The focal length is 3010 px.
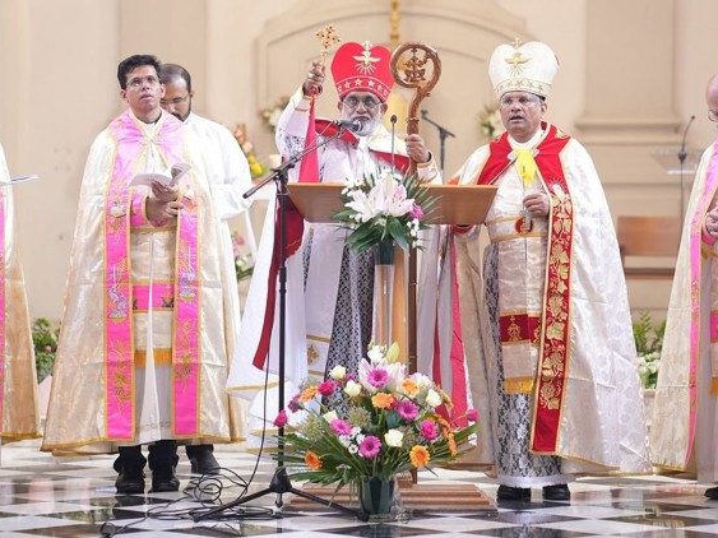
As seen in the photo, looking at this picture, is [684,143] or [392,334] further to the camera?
[684,143]

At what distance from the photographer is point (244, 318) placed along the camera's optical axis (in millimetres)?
14257

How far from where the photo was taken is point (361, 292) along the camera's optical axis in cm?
1384

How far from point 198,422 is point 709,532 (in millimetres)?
3540

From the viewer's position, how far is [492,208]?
14.3 metres

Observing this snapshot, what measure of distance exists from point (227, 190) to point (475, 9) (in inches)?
418

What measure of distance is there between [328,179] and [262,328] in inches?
31.5

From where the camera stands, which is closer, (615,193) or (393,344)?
(393,344)

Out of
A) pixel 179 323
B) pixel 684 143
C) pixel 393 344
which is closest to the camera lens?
pixel 393 344

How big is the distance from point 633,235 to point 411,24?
3.82 metres

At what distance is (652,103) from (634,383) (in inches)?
437

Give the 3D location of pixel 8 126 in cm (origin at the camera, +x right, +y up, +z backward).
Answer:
(-257, 104, -2206)

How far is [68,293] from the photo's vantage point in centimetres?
1515

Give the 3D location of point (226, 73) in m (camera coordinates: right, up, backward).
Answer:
(-1.12, 1.65, -25.34)

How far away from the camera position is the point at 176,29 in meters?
24.9

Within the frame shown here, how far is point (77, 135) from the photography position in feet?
77.1

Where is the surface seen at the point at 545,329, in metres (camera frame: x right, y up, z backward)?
(0.86, -0.28, -13.94)

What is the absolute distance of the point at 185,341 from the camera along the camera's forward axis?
15.0m

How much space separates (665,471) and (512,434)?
3.88 feet

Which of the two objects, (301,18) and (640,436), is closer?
(640,436)

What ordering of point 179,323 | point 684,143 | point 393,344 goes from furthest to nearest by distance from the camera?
point 684,143
point 179,323
point 393,344

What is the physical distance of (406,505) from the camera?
13100 millimetres

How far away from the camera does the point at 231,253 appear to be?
51.8ft
